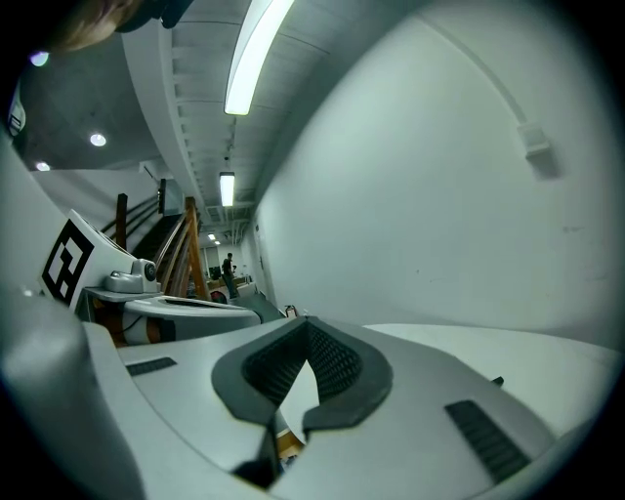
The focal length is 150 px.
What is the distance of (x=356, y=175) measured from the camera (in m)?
0.750

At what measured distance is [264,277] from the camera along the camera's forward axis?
348.8 cm

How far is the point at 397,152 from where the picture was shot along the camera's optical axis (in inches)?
20.80

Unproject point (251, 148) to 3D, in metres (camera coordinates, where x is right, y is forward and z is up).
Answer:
(-0.834, 1.753, 1.359)

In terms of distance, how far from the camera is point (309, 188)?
3.904 ft

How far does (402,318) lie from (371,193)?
63.9 centimetres

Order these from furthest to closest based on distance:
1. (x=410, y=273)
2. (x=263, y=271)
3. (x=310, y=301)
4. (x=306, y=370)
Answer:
(x=263, y=271)
(x=310, y=301)
(x=410, y=273)
(x=306, y=370)

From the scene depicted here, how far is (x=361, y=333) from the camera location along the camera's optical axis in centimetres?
7.7

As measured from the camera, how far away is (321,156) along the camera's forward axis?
38.47 inches

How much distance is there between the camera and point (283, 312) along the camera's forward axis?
245.6cm

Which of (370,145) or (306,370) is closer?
(306,370)

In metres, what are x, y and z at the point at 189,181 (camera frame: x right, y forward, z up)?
(-1.829, 1.749, 0.991)

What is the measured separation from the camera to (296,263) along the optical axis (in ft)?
5.339

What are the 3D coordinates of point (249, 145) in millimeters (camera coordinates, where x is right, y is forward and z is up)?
(-827, 1660, 1357)

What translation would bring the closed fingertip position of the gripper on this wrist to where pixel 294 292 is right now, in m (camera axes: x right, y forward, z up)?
(-0.212, 1.712, -0.521)

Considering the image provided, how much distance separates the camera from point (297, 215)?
1447mm

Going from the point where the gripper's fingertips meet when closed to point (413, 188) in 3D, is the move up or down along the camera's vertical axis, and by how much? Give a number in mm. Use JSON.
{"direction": "up", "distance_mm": 290}

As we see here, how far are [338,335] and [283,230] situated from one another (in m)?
1.821

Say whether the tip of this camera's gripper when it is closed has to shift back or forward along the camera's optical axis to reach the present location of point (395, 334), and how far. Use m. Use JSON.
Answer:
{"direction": "forward", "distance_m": 0.382}

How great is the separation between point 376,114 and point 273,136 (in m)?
1.539

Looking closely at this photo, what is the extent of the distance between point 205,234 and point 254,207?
7.031 ft

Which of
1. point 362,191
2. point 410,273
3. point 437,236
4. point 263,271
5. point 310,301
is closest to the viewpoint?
point 437,236

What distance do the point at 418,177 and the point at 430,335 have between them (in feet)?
1.986

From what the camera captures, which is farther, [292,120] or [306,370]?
[292,120]

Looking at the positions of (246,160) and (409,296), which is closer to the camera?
(409,296)

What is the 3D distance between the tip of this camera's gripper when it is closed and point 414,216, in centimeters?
62.8

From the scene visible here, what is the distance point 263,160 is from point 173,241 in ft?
5.704
